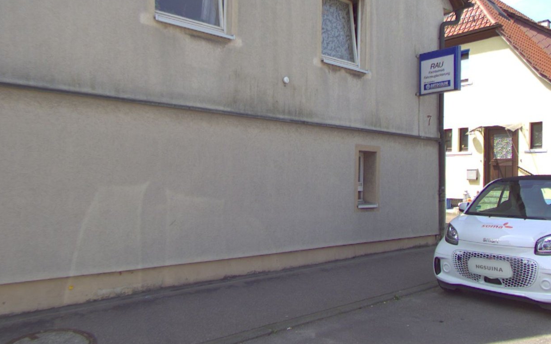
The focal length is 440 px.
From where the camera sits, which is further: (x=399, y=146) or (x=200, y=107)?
(x=399, y=146)

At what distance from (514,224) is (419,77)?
4.27 m

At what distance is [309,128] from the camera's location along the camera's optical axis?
22.3ft

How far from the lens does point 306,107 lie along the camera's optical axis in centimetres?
684

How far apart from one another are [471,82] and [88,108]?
15.1m

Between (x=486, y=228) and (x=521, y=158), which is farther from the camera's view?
(x=521, y=158)

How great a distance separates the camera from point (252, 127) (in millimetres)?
6127

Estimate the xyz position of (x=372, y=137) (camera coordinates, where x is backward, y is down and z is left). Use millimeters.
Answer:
(-7785, -584, -1697)

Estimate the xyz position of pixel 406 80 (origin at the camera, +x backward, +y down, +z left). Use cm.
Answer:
(-858, -169, -252)

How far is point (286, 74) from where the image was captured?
659 cm

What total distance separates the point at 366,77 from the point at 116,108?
14.8 ft

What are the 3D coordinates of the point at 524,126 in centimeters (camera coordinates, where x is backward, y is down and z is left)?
(-1500, -145, -830)

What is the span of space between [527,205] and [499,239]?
2067 mm

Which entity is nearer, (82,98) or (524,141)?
(82,98)

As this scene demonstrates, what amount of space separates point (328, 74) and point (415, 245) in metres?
3.77

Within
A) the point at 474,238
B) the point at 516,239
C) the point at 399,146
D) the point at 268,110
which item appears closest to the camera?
the point at 516,239

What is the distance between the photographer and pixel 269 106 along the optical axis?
20.9 ft

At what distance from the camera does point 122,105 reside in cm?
492

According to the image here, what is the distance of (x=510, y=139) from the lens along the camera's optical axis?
15.5 metres

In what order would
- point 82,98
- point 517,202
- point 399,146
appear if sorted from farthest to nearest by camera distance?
point 399,146 > point 517,202 > point 82,98

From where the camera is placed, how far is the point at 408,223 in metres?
8.48

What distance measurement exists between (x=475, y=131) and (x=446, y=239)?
38.3 ft

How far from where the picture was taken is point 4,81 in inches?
164
